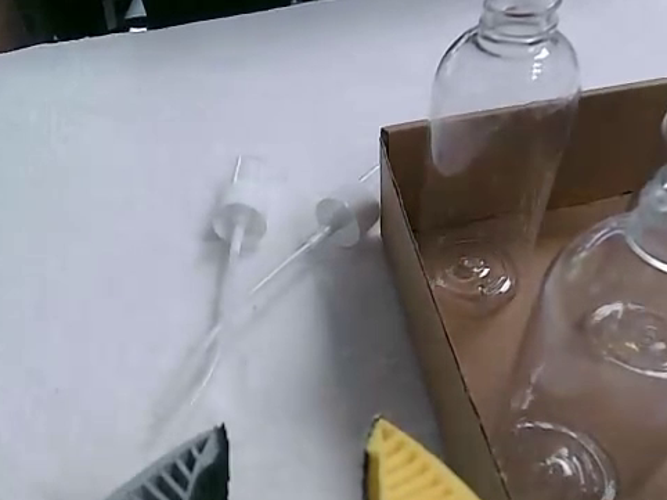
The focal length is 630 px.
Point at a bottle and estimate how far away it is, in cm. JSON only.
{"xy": [507, 79], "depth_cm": 16.7}
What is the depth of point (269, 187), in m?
0.273
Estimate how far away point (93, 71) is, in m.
0.337
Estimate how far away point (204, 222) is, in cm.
26.8
